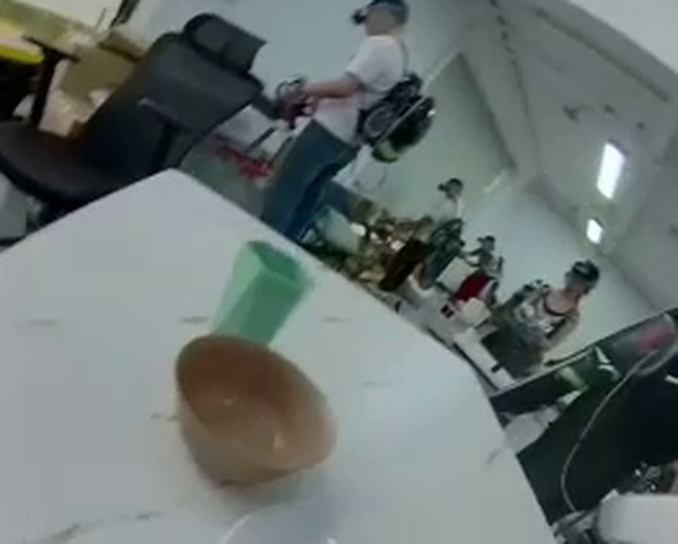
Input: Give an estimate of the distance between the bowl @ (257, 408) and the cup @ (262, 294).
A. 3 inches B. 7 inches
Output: A
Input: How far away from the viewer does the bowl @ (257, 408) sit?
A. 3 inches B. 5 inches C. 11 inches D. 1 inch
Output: C
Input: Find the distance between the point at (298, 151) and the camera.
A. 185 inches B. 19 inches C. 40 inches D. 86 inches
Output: D
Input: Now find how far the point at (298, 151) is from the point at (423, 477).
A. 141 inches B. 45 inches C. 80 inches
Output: C
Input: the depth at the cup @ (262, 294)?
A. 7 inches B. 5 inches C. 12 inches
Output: C
